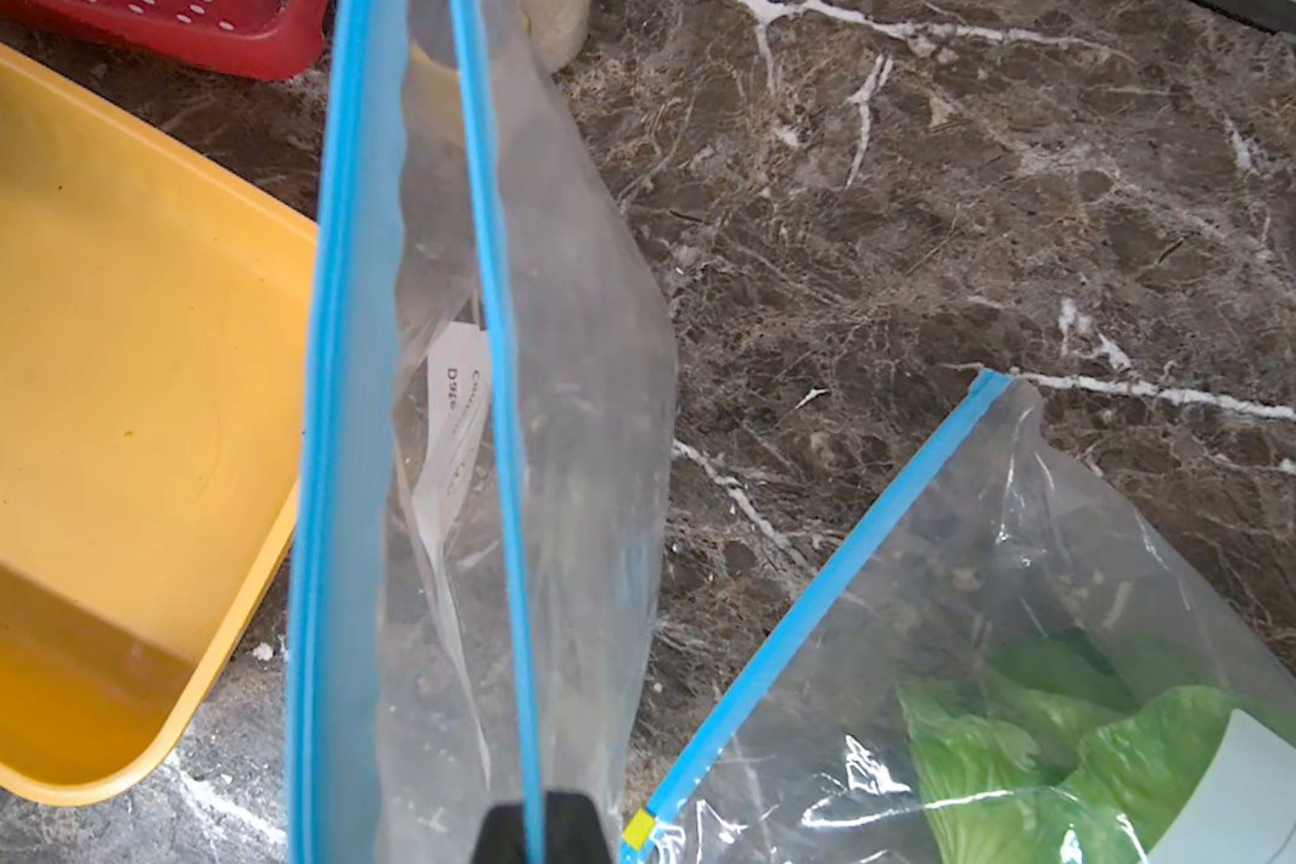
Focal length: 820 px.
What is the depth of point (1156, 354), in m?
0.41
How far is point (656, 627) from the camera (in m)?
0.40
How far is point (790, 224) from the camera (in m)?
0.42
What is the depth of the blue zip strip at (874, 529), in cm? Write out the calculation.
Physical span: about 24.0 cm
Edges: (653, 817), (996, 372)
Span in the image = sqrt((996 - 653)^2 + (817 - 372)^2) = 562 px
Distance from the camera = focal length * physical span / span in the image = 820 * 24.0 / 562 = 35.0 cm
